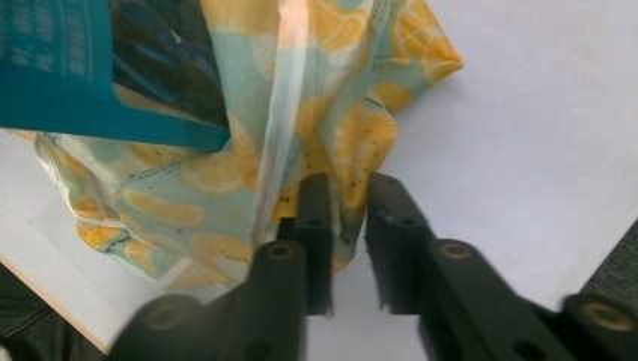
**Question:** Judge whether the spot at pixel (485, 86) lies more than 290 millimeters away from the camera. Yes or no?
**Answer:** no

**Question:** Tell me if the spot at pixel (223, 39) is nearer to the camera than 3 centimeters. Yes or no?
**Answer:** no

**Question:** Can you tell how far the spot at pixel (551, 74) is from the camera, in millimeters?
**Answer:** about 193 millimeters

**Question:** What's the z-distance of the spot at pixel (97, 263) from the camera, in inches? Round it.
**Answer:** about 10 inches

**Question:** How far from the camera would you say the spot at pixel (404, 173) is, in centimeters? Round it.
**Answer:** about 21 centimeters

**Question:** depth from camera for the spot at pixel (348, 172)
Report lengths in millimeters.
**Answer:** about 108 millimeters

